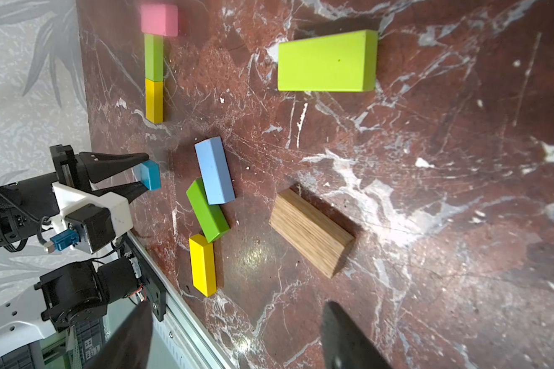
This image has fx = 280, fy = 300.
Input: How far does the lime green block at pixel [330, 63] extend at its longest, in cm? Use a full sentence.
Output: Along its longest axis, the lime green block at pixel [330, 63] measures 6.1cm.
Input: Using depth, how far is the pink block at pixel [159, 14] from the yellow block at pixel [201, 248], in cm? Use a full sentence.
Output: A string stretched from the pink block at pixel [159, 14] to the yellow block at pixel [201, 248] would measure 24.4cm.
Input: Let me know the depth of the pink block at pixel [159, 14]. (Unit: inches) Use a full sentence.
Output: From the viewpoint of this photo, the pink block at pixel [159, 14] is 12.0in away.
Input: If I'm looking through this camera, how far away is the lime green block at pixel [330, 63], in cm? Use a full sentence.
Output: The distance between the lens and the lime green block at pixel [330, 63] is 16.6cm.
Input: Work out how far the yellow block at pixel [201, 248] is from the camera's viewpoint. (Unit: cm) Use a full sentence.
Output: Measured from the camera, the yellow block at pixel [201, 248] is 32.1cm away.
